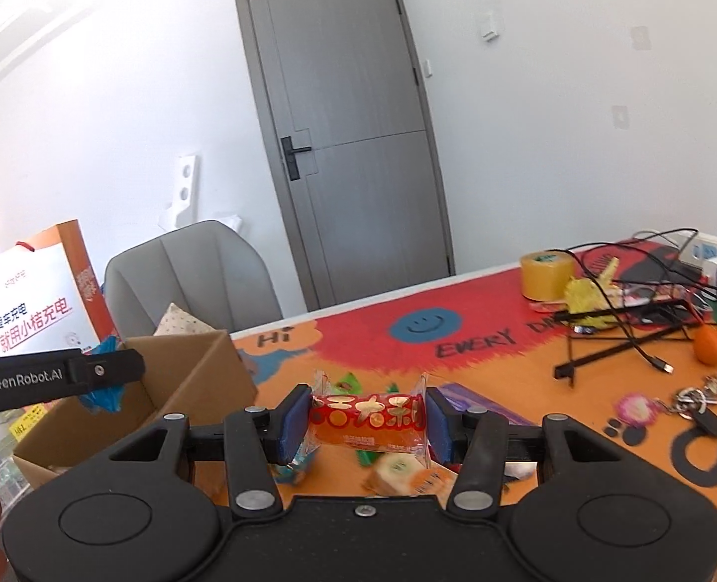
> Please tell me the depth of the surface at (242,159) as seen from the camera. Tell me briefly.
1.78 m, roughly.
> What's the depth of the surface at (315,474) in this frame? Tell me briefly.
Approximately 0.28 m.
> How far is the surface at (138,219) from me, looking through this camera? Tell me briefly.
I'd say 1.78 m.
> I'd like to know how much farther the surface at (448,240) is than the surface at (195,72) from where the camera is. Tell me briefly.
The gap is 0.50 m.
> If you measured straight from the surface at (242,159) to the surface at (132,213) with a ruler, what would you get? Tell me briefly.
My estimate is 0.70 m.
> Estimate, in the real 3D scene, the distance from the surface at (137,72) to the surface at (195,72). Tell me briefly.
Somewhere around 0.36 m.
